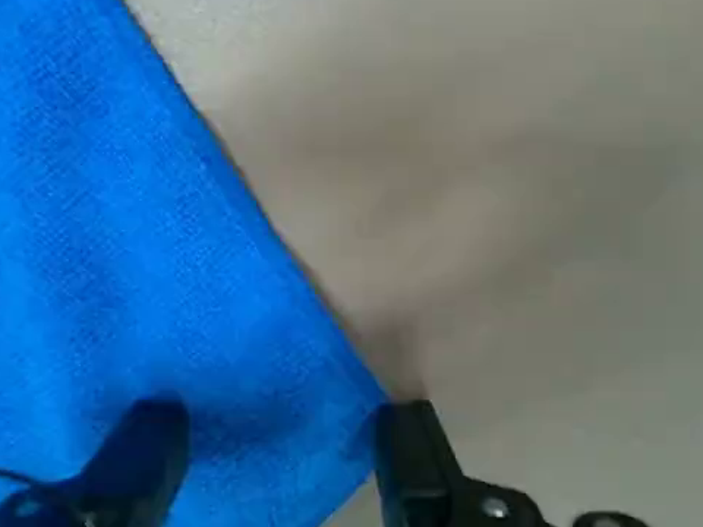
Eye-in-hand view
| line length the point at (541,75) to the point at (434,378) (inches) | 3.3 |
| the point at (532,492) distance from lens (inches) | 6.9 |
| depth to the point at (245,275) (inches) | 5.8 |
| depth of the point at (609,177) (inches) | 5.7 |
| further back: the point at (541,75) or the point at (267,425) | point at (267,425) |
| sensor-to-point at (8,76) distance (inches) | 5.1 |
